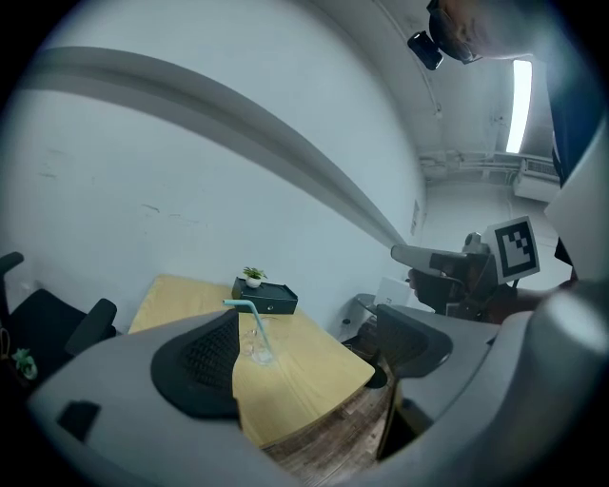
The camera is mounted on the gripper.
Which of the cup at column 259, row 349 and the surface at column 373, row 325 is at the front, depth-wise? -> cup at column 259, row 349
Which of the surface at column 239, row 262 and the surface at column 297, row 192 is at the front, depth-wise? -> surface at column 239, row 262
Which of the surface at column 400, row 303 and the surface at column 260, row 176 is at the front, depth-wise? -> surface at column 260, row 176
From the cup at column 259, row 349, how far is the surface at column 260, row 176 in metres? -> 0.669
Give me the depth of the surface at column 261, row 262. I need it in metres. -> 0.711
